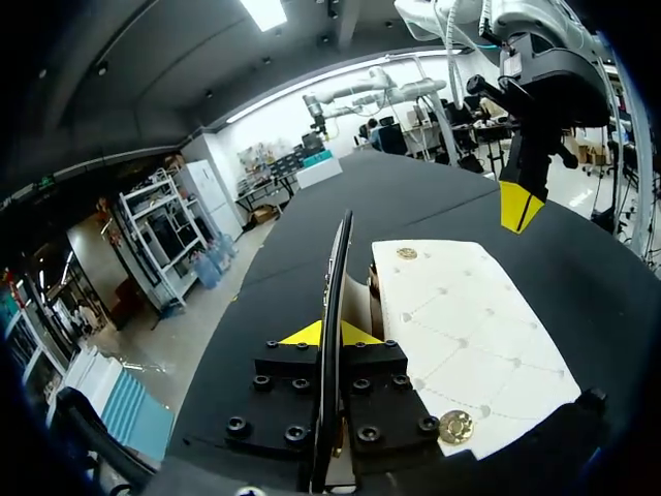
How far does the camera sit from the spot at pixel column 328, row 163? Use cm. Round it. 149
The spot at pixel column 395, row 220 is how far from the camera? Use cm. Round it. 48
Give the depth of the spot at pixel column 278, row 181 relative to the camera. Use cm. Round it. 497
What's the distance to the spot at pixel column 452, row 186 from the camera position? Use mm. 512
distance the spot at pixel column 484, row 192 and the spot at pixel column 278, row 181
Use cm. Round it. 504
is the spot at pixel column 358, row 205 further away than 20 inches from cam yes
